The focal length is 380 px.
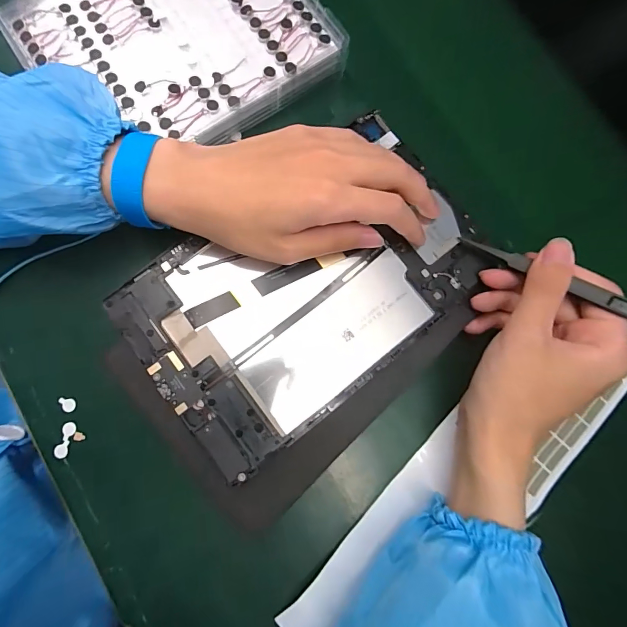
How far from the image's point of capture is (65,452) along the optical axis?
251 mm

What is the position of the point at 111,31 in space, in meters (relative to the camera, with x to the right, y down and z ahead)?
(-0.157, -0.218, 0.268)

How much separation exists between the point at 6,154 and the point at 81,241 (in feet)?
0.284

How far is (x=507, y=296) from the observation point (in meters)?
0.268

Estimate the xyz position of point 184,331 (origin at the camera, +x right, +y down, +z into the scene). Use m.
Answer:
(-0.088, 0.011, 0.248)

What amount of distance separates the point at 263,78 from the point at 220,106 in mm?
40

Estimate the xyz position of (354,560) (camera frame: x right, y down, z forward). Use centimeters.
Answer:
(2.6, 16.6, 27.1)

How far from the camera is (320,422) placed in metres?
0.253

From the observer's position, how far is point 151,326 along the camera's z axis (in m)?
0.245

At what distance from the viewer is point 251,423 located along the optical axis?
0.244m

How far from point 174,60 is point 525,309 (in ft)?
0.978

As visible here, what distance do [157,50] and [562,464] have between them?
42.2 cm

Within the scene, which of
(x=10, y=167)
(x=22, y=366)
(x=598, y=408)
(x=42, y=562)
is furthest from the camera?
(x=598, y=408)

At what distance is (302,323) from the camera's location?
260 mm

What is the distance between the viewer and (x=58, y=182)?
19.8 centimetres

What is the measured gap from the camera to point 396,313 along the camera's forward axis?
0.268 m

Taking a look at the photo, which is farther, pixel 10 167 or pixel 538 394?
pixel 538 394

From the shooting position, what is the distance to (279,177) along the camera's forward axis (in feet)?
0.683

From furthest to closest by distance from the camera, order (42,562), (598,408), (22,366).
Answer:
(598,408) → (22,366) → (42,562)

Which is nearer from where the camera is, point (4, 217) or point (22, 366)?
point (4, 217)

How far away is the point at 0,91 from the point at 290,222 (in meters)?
0.175

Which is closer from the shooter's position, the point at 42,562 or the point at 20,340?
the point at 42,562

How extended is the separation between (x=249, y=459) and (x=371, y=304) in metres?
0.128
